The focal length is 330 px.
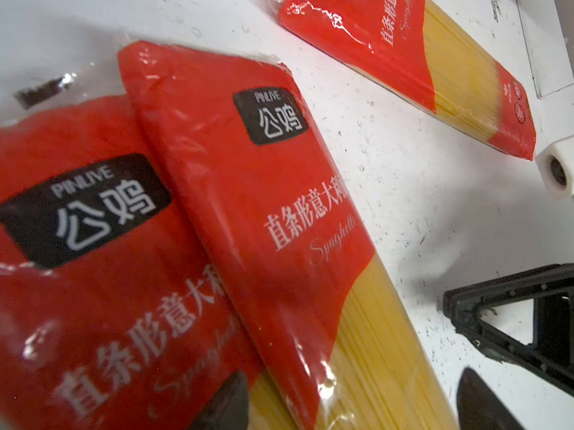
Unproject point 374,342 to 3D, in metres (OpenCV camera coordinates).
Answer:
(0.037, 0.049, 0.135)

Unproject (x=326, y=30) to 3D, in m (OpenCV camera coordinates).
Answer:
(0.023, -0.100, 0.185)

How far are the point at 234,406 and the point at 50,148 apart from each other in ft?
0.277

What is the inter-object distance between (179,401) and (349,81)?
0.602 ft

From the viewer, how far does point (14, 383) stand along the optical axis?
96 mm

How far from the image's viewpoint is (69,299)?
0.102 meters

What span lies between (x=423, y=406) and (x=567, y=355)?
0.097 metres

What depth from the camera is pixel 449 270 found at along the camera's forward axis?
0.229 metres

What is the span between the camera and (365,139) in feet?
0.690

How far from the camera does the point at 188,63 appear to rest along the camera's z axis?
11.7 centimetres

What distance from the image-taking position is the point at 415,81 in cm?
21.7

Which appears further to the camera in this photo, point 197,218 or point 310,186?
point 310,186

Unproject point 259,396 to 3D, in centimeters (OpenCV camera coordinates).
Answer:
(-0.8, 5.7, 12.0)

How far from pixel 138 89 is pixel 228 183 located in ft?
0.120

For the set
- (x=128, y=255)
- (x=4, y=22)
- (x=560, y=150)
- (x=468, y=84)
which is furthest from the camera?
(x=468, y=84)

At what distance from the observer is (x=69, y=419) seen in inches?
3.88

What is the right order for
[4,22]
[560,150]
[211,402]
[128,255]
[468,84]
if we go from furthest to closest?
[468,84] > [560,150] > [4,22] > [128,255] > [211,402]

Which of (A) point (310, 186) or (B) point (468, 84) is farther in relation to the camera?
(B) point (468, 84)

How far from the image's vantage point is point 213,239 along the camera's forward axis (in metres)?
0.115

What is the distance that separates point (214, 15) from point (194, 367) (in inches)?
5.95

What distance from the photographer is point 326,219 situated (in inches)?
5.42

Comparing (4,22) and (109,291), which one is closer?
(109,291)

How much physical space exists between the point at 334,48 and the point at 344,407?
17.7cm
